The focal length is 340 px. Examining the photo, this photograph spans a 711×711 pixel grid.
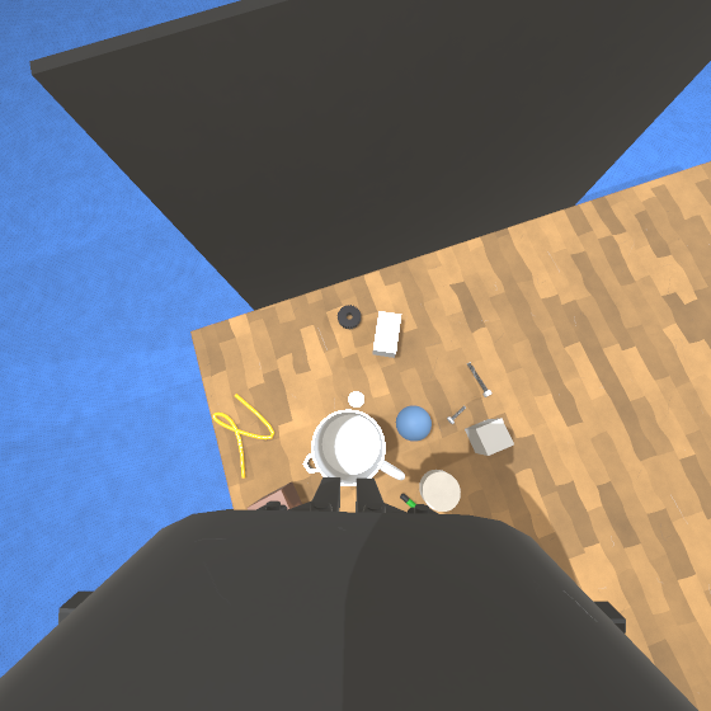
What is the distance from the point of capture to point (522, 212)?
43.52 inches

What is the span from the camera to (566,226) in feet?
1.85

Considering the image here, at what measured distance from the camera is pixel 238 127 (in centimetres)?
51.7

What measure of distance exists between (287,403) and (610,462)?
0.47 m

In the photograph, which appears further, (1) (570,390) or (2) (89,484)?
(2) (89,484)

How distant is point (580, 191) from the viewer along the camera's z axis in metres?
1.10

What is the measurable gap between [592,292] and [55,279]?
1996mm

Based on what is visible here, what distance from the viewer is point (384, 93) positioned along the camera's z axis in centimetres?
54.2

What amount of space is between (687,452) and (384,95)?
0.70 metres

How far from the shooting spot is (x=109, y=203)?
5.263 ft

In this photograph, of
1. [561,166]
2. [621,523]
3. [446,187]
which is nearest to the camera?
[621,523]

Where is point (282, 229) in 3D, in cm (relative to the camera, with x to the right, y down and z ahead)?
(-16.7, -28.9, 78.2)

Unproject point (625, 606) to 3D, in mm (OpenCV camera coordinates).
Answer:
(354, 329, 448)

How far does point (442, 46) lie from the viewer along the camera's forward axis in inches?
19.75

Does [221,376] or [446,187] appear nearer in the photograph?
[221,376]

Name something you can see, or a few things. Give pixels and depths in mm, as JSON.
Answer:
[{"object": "nut", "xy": [307, 465], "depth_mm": 485}, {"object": "cap", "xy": [439, 490], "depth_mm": 458}, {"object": "mug", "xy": [351, 448], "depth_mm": 496}, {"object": "coin", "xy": [356, 399], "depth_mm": 513}, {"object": "ball", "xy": [413, 423], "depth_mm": 457}, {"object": "block", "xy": [489, 437], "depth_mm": 447}]

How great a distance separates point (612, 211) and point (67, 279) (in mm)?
1965

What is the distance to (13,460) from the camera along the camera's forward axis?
137.0cm
